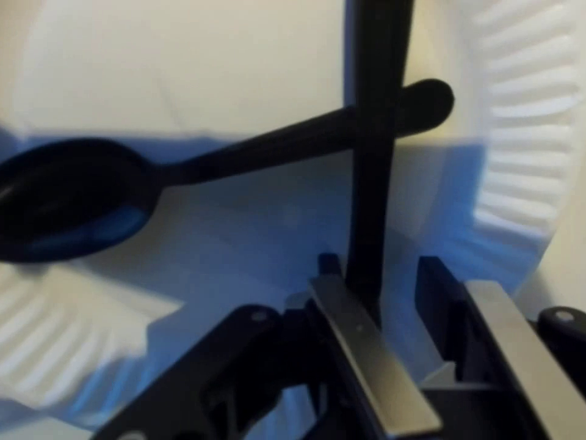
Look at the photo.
between the surface at column 107, row 294 and the black spoon at column 60, row 202 which is further from camera
The more distant is the surface at column 107, row 294.
depth check: the surface at column 163, row 76 beyond the surface at column 342, row 265?
nope
Pick the farther one: the surface at column 577, row 87 or the surface at column 177, row 282.
The surface at column 177, row 282 is more distant.
Less than 74 mm between the lens and the black knife at column 374, row 195?
nope
The surface at column 30, row 338 from the black spoon at column 60, row 202, distance (mm)?
Around 49 mm.
Find the distance between the surface at column 577, row 87 and the black knife at column 374, row 195. (Unit: mm)
The distance is about 68 mm.
depth of the surface at column 30, row 338
(Unit: mm)
148 mm.
Estimate the camera's range to the surface at column 417, row 107. (Unit: mm)
Around 143 mm.
